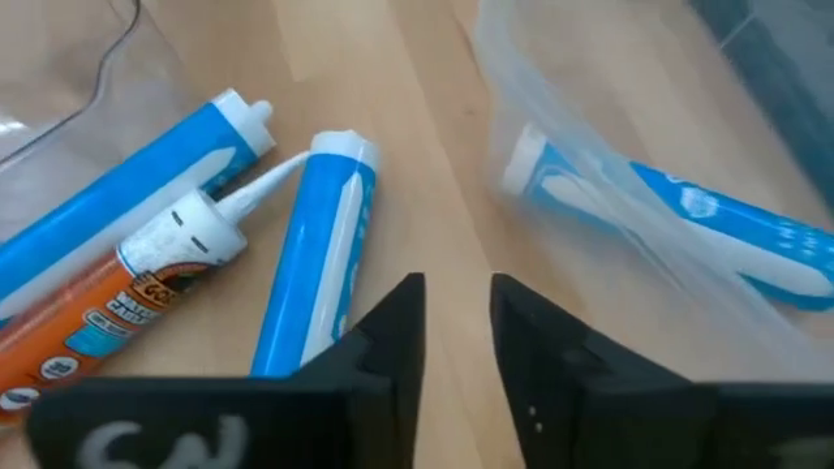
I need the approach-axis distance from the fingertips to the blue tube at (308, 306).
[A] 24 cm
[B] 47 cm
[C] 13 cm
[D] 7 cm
[C]
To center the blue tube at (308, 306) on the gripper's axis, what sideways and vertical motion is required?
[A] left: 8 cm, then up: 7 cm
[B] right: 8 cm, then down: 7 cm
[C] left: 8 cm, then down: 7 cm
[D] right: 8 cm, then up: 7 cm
[C]
